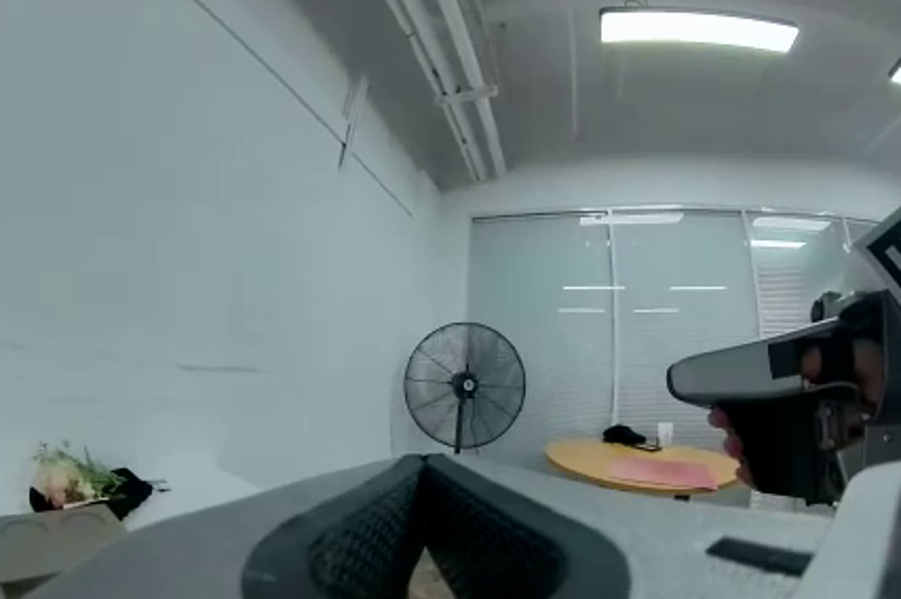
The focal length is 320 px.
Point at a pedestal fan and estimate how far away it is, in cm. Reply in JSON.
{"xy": [463, 376], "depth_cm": 198.7}
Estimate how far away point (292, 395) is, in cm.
118.4
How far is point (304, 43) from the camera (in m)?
1.179
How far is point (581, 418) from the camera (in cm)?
201.3
